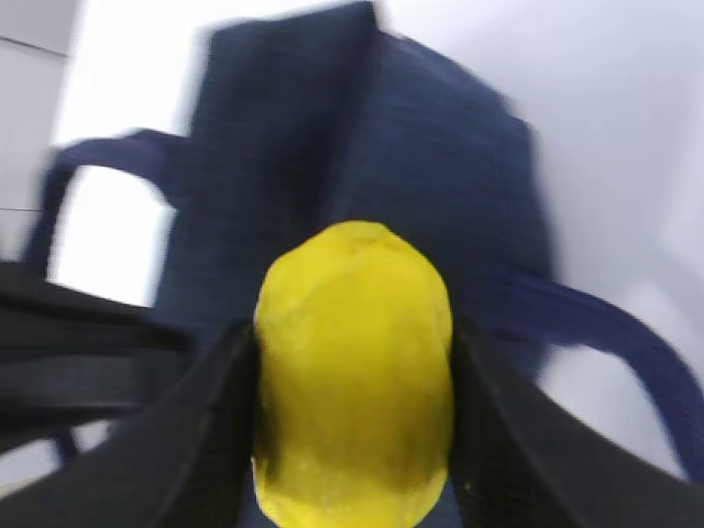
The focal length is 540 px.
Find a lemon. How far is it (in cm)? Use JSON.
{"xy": [352, 375], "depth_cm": 9.6}
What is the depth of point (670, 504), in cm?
5.8
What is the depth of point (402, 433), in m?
0.099
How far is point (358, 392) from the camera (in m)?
0.097
